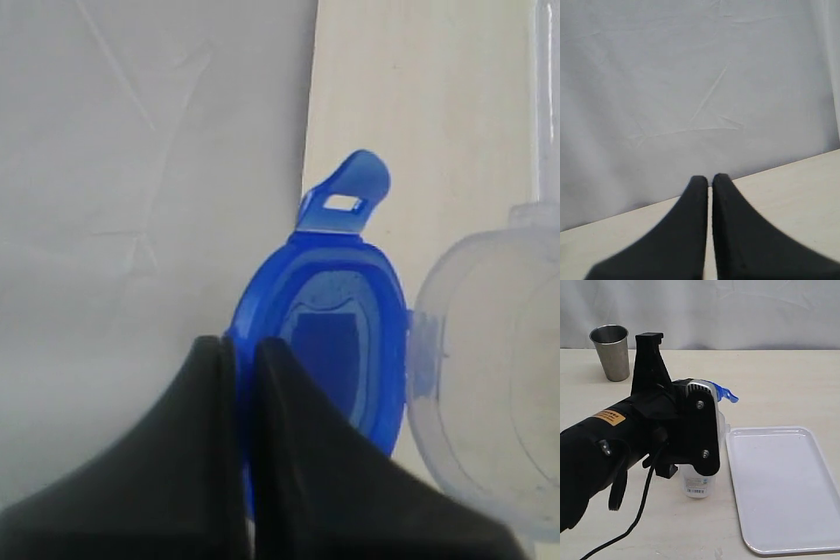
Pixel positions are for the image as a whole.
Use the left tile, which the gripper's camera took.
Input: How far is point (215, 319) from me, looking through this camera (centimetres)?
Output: 61.5
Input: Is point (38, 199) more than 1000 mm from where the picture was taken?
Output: no
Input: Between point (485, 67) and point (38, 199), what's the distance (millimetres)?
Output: 418
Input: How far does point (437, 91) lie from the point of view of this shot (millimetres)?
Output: 468
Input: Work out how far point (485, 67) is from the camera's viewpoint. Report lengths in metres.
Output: 0.421
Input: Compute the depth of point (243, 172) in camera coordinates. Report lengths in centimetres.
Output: 64.7
